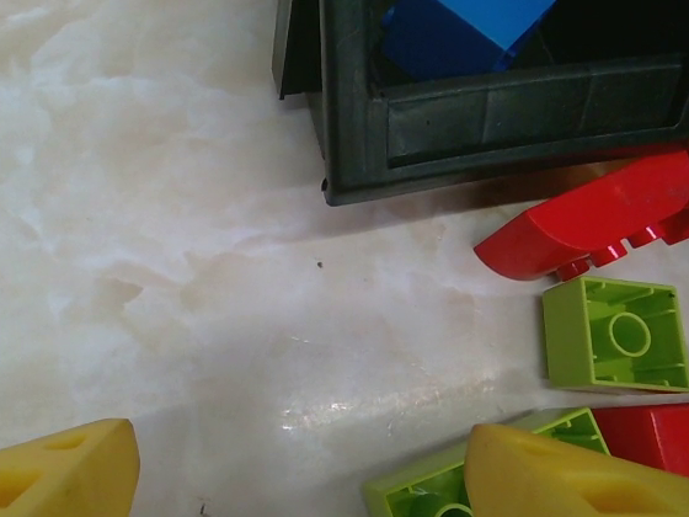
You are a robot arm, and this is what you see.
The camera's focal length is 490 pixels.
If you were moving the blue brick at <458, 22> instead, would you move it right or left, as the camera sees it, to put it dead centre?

left

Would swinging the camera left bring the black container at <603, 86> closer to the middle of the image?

no

